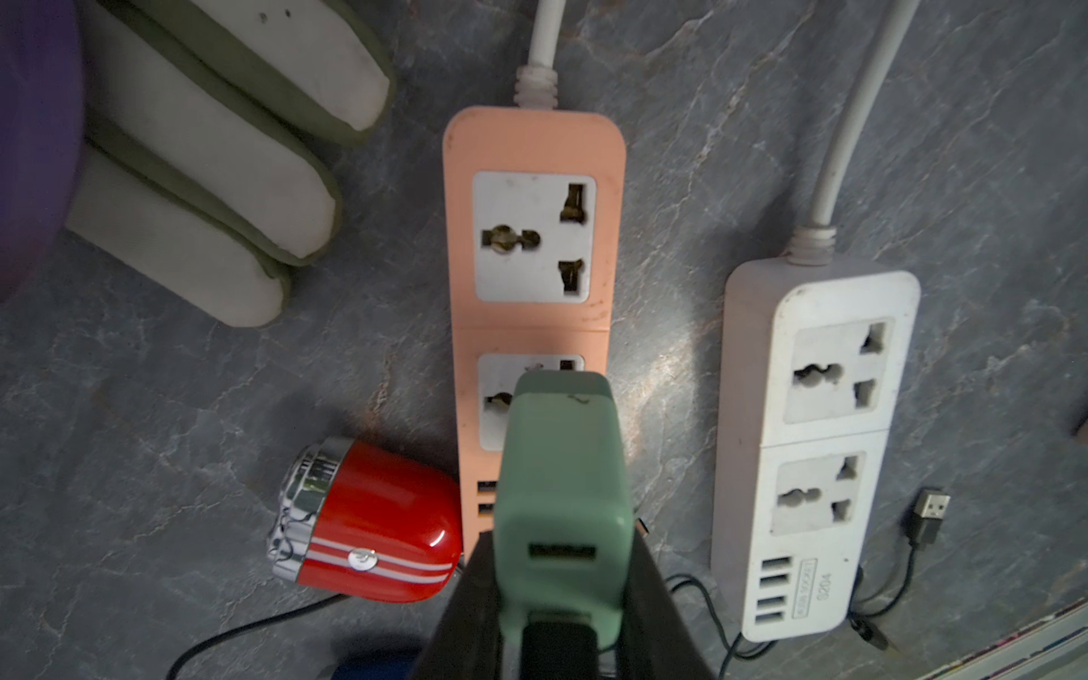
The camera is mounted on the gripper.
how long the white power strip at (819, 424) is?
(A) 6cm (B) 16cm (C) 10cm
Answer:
B
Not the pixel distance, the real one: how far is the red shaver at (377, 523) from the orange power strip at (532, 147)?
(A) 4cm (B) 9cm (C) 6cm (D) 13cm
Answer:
D
